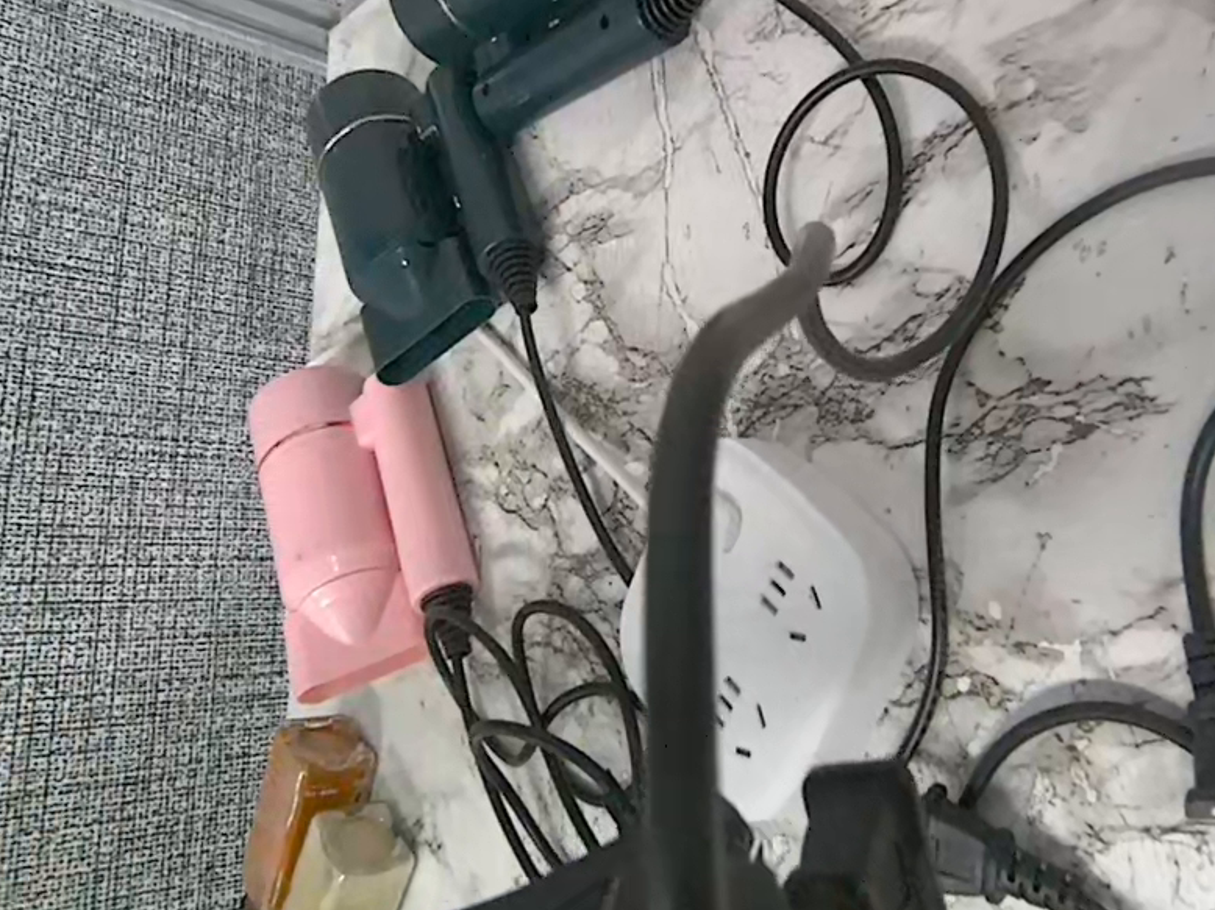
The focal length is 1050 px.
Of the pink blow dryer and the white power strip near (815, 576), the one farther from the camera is the pink blow dryer.
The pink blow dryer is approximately 0.10 meters in width.
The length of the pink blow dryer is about 0.16 meters.
